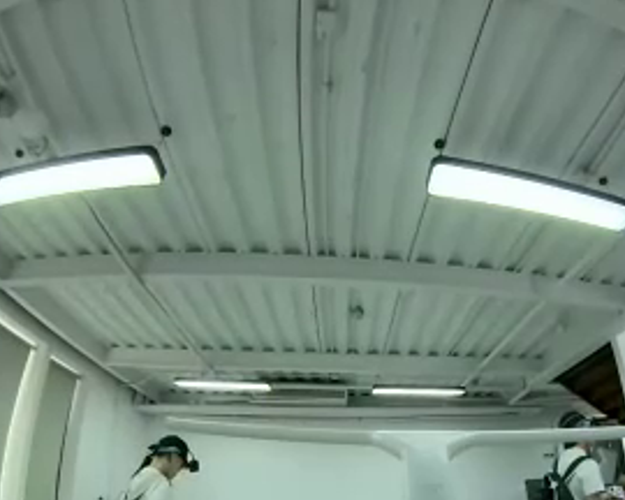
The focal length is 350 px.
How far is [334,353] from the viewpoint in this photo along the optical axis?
12.352 ft

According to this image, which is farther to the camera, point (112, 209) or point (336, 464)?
point (336, 464)

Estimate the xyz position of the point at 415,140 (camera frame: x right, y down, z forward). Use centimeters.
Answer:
(48.7, -57.1, 175.8)

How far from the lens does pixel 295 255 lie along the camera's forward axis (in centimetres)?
254.9

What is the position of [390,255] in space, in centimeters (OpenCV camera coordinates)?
(53.7, 2.8, 247.2)

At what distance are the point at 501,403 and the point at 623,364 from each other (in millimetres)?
1843

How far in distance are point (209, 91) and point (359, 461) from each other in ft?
12.88

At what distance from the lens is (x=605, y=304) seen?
2182 mm

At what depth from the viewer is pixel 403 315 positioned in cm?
306.7

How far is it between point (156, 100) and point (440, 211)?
162.7cm

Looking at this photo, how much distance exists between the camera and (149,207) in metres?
2.32

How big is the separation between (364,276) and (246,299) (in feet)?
3.80

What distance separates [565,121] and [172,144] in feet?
6.48

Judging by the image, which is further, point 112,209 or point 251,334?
point 251,334

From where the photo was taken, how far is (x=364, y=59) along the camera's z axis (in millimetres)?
1503

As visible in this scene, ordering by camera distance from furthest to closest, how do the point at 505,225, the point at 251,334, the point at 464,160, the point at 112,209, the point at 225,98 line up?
the point at 251,334, the point at 112,209, the point at 505,225, the point at 225,98, the point at 464,160

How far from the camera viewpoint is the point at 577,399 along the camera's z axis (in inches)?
142.43

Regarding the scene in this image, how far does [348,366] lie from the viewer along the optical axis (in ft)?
12.05

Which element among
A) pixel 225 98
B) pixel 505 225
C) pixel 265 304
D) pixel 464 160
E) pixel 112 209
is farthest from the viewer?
pixel 265 304

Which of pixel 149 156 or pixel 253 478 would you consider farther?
pixel 253 478

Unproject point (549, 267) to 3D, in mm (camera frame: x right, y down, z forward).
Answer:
(1776, 37, 2292)

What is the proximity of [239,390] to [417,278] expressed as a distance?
289.9 cm

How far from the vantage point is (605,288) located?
2.27m
